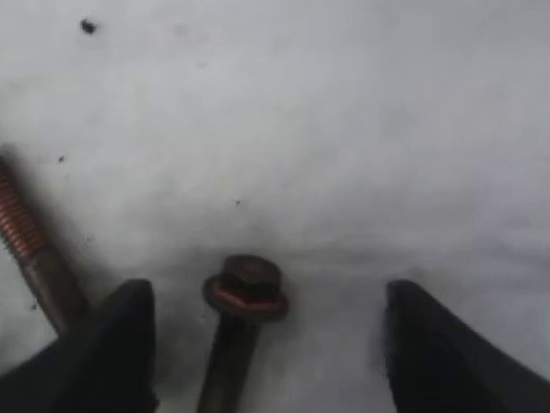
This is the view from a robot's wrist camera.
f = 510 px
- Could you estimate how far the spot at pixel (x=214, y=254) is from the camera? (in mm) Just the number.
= 138
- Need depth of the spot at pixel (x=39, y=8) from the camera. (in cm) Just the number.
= 12.9
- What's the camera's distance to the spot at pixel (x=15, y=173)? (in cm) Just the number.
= 13.6
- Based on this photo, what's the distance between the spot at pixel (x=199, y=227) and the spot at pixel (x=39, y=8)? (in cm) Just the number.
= 6.9
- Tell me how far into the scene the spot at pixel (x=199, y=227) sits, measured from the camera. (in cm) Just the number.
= 13.7
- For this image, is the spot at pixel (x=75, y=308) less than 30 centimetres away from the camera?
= Yes
